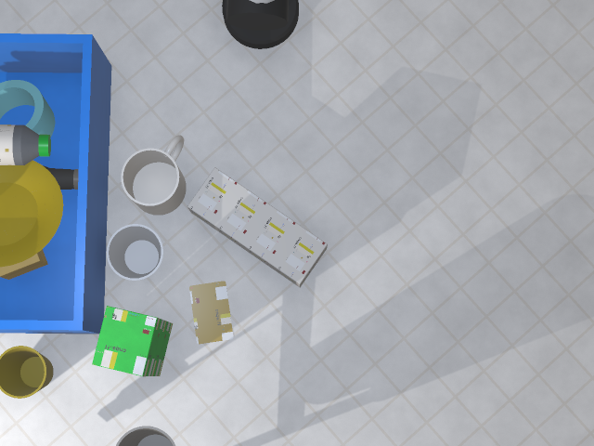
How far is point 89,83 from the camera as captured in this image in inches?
64.66

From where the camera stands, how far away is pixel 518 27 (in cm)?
182.4

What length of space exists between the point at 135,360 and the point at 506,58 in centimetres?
71.6

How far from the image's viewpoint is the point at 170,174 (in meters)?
1.795

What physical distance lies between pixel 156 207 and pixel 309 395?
350mm

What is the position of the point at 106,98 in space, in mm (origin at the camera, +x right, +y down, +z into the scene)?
(-278, -182, 1772)

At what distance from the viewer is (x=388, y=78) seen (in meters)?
1.815

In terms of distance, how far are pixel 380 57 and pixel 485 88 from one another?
0.163 metres

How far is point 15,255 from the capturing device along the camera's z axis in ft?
5.488

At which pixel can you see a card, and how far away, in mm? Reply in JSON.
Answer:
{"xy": [211, 312], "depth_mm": 1773}

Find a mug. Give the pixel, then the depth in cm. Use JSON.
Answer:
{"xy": [155, 178], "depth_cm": 179.4}

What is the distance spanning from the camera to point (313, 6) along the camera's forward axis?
182.9 cm

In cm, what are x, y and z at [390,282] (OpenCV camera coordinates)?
(13.6, 8.6, 177.8)

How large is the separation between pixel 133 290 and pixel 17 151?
27.8 centimetres

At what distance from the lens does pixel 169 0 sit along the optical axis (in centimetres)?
183.1

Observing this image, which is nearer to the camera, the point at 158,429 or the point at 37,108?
the point at 158,429

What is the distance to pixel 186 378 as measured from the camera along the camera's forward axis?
1.762m

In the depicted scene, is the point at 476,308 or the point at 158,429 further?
the point at 476,308
